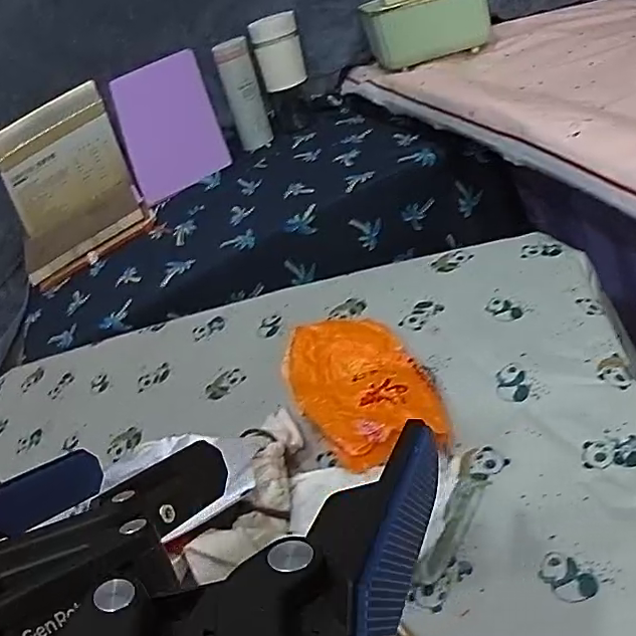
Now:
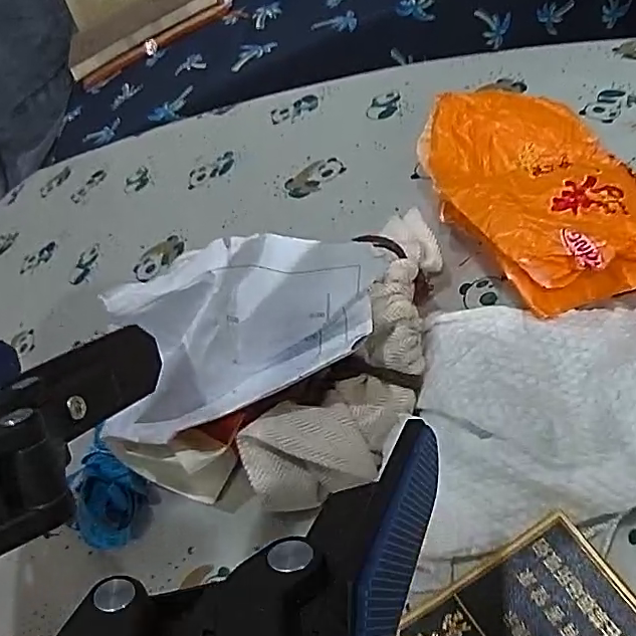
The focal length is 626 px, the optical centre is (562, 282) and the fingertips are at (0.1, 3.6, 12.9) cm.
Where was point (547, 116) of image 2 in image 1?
[368, 334]
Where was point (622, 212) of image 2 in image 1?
[401, 402]
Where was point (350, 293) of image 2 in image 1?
[242, 464]
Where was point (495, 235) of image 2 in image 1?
[323, 426]
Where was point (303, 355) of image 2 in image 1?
[217, 501]
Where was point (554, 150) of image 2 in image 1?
[372, 359]
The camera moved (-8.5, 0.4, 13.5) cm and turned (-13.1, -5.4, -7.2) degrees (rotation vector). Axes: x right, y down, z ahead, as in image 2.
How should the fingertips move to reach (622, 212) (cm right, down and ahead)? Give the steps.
Match in image 1: (401, 402)
Lens distortion: small
Without the rotation = (401, 402) rotated by (13.1, 5.4, 7.2) degrees = (460, 240)
Disparity in x = 460 - 622 = -162 px
Pixels from centre = 460 - 562 = -102 px
Depth = (focal length · move right - pixels from centre · move ahead) / disparity = (626 · (-8.5) - (-102) · 13.5) / (-162) = (-5321 - (-1377)) / (-162) = -3944 / (-162) = 24.3 cm
Right of the camera = (x - centre x) · depth / focal length = (622 - 562) · 24.3 / 626 = 2.3 cm
Down from the camera = (y - centre y) · depth / focal length = (212 - 282) · 24.3 / 626 = -2.7 cm
From the fingertips = (right, down, depth) - fingertips = (2.3, -2.7, 24.3) - (0.1, 3.6, 12.9) = (2.2, -6.3, 11.4) cm
Between the fingers? no
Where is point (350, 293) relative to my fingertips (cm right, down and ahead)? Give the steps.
Match in image 1: (242, 464)
Lens distortion: too large to triangulate
Depth ≈ 18.2 cm
Right of the camera ≈ -6.4 cm
Down from the camera ≈ 0.4 cm
From the fingertips = (right, down, depth) - fingertips = (-6.4, 0.4, 18.2) - (0.1, 3.6, 12.9) = (-6.5, -3.2, 5.3) cm
Between the fingers? no
